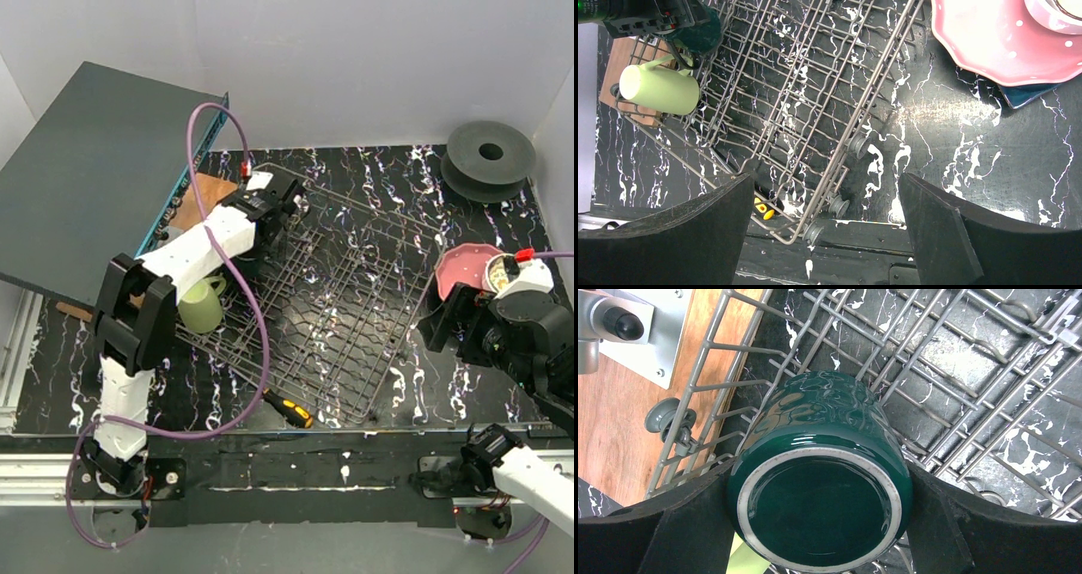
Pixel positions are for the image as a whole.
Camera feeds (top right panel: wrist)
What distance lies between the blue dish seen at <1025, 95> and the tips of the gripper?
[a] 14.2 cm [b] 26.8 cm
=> b
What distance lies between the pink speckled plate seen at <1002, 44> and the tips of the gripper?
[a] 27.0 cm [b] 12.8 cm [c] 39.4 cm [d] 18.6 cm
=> a
